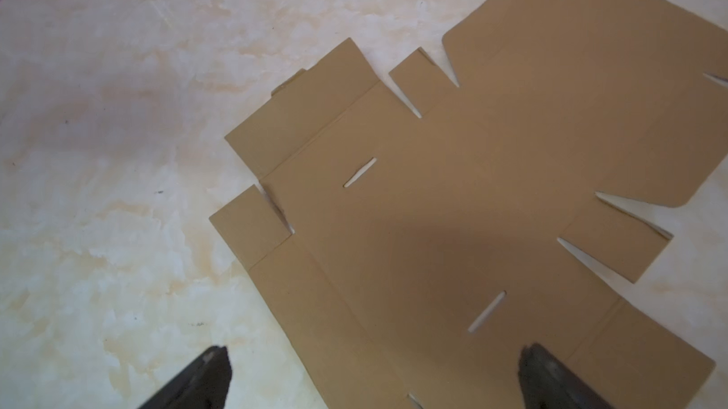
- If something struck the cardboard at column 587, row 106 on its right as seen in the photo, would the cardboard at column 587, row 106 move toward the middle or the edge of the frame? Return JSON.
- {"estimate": "the middle"}
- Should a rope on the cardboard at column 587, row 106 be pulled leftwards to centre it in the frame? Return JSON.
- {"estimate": "yes"}
